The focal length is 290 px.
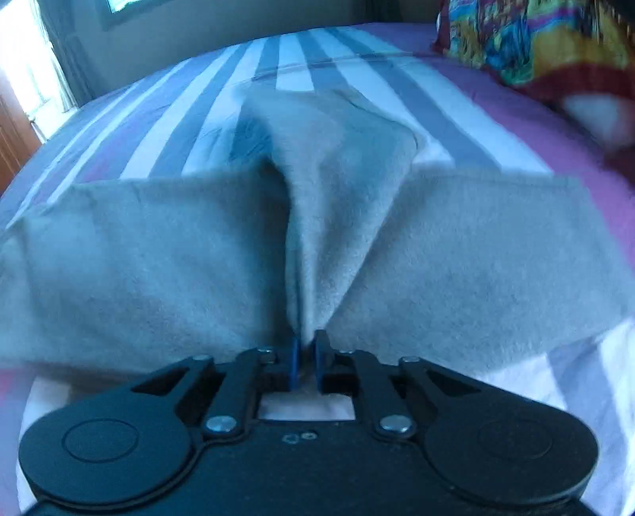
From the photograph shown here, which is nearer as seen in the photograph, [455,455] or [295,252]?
[455,455]

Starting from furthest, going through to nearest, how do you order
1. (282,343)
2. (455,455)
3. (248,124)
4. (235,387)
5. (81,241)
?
(248,124) → (81,241) → (282,343) → (235,387) → (455,455)

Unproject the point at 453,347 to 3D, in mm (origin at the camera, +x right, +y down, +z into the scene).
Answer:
(69, 35, 127)

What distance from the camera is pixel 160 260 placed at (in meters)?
0.17

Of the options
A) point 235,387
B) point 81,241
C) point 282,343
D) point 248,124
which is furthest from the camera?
point 248,124

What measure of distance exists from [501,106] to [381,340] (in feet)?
1.24

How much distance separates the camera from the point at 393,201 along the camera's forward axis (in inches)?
6.86

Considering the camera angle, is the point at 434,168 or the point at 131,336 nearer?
the point at 131,336

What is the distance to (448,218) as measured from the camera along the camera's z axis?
0.17m

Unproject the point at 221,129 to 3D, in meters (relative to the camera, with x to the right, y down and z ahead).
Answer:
(-0.101, -0.165, 0.302)

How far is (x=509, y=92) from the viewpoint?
0.33m

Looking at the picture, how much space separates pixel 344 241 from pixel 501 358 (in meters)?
0.10

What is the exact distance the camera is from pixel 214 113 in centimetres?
34.5

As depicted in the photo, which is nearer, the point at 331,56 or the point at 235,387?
the point at 235,387

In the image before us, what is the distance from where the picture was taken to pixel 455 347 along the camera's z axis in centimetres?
12.7

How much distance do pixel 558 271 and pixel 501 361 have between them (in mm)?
81

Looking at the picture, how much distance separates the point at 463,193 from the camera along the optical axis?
7.30 inches

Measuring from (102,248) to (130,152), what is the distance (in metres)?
0.23

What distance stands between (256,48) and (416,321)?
0.88 m

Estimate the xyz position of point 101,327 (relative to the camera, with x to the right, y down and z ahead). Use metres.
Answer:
(-0.123, 0.032, 0.143)

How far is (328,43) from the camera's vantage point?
0.57 m

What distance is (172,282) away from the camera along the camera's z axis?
15.6cm

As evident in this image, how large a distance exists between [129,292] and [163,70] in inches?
42.95
